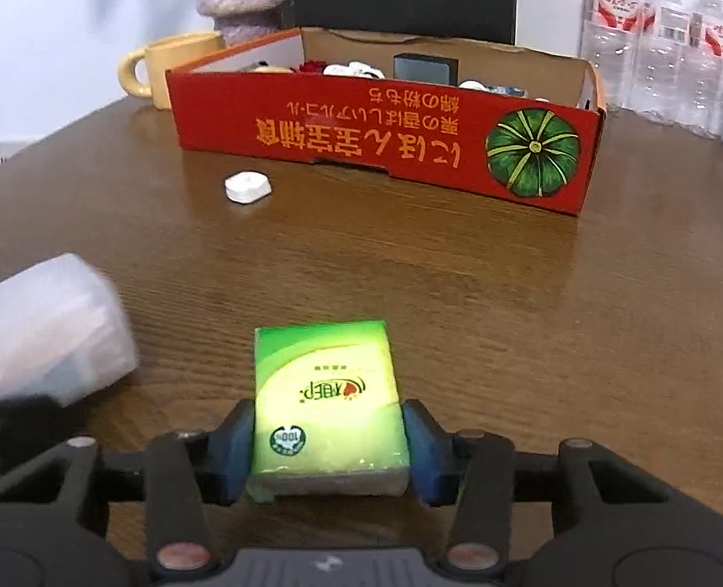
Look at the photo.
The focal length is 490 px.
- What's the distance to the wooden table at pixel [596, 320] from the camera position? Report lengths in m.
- 0.217 meters
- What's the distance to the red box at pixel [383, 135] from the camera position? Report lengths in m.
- 0.313 meters
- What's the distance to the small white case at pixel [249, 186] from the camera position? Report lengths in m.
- 0.306 meters
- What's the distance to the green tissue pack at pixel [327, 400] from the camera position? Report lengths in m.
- 0.135 meters
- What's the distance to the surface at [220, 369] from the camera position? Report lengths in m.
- 0.193 meters
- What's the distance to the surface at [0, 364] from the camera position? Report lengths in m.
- 0.133 meters
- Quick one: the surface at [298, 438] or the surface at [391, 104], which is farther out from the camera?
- The surface at [391, 104]
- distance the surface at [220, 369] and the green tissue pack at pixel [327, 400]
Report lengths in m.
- 0.076 meters
